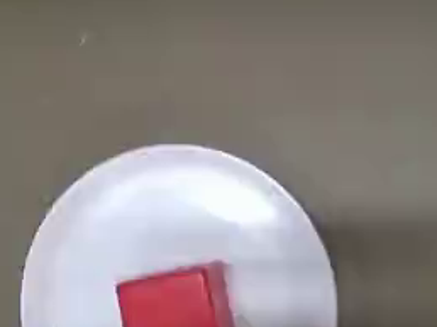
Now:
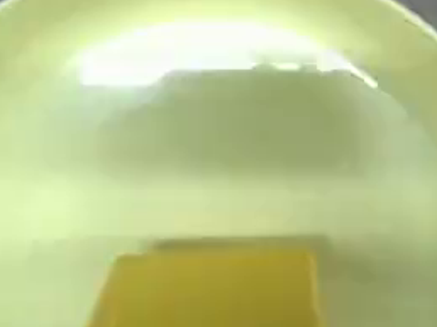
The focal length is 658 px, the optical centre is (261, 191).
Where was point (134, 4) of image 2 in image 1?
out of view
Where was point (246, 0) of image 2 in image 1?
out of view
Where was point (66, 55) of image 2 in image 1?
out of view
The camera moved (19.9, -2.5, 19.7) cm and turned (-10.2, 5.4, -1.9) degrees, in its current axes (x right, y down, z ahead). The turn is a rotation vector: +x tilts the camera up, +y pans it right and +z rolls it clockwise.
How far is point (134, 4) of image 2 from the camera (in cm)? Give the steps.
Same point in image 1: out of view, so can't triangulate
Depth ≈ 16.4 cm
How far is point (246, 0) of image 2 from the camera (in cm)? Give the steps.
Same point in image 1: out of view, so can't triangulate
Depth ≈ 16.4 cm
